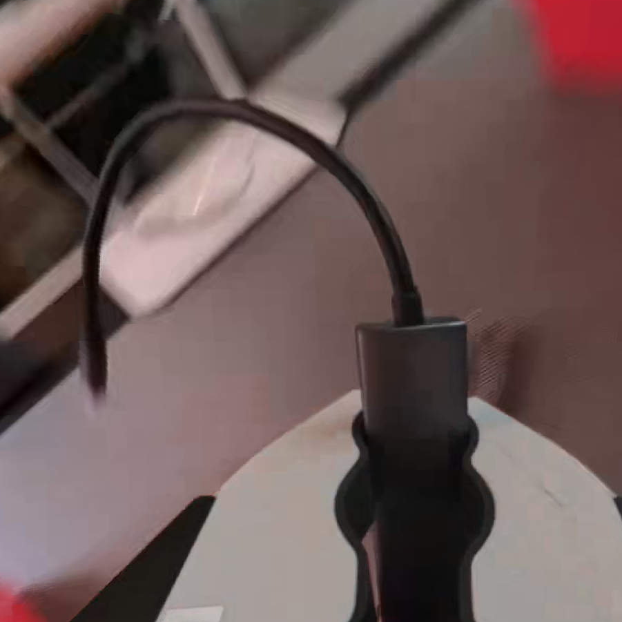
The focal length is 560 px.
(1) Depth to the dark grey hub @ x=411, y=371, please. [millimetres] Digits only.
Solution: 106
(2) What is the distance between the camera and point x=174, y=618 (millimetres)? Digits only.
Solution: 74
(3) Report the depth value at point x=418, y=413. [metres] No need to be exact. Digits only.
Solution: 0.11
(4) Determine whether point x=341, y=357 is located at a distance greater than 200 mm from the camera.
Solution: yes
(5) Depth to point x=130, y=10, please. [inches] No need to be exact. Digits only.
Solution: 65
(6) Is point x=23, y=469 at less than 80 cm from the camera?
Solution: yes
